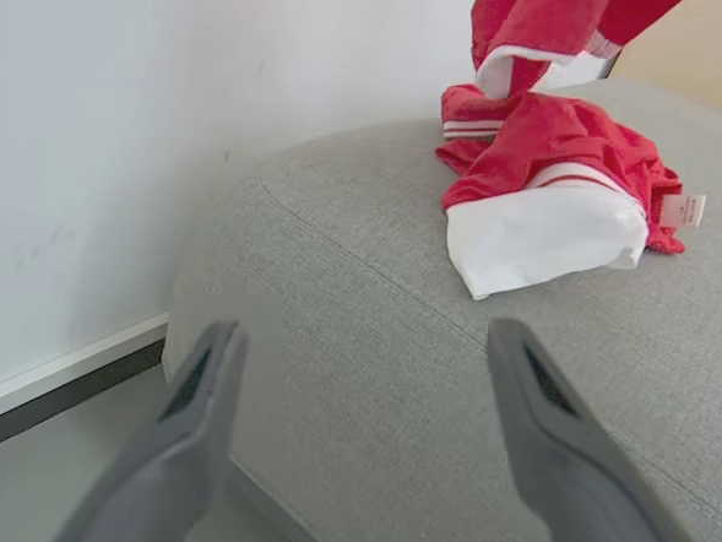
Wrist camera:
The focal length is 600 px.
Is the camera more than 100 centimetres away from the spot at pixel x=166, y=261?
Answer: no
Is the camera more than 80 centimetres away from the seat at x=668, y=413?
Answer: no
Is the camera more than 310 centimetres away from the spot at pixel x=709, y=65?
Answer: no
